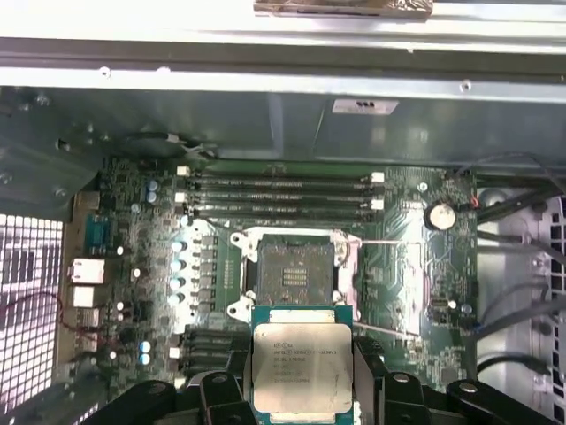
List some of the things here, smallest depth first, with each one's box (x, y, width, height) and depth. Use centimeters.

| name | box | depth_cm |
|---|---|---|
| black cable | [465, 296, 101, 83] | 20.5 |
| black cable | [122, 131, 95, 28] | 26.1 |
| black cable | [455, 152, 111, 43] | 26.4 |
| black RAM slot | [185, 340, 47, 12] | 26.9 |
| black RAM slot | [186, 356, 40, 14] | 26.9 |
| black cable | [477, 231, 89, 36] | 27.0 |
| black cable | [477, 354, 74, 21] | 27.7 |
| black RAM slot | [201, 198, 169, 13] | 27.9 |
| green motherboard | [87, 158, 391, 240] | 27.9 |
| black RAM slot | [196, 203, 175, 12] | 27.9 |
| black cable | [196, 216, 40, 30] | 28.0 |
| black RAM slot | [196, 171, 174, 13] | 28.0 |
| black RAM slot | [195, 191, 176, 14] | 28.0 |
| black cable | [477, 187, 84, 38] | 28.6 |
| black cable | [478, 283, 70, 41] | 28.7 |
| black cable | [477, 174, 78, 16] | 29.4 |

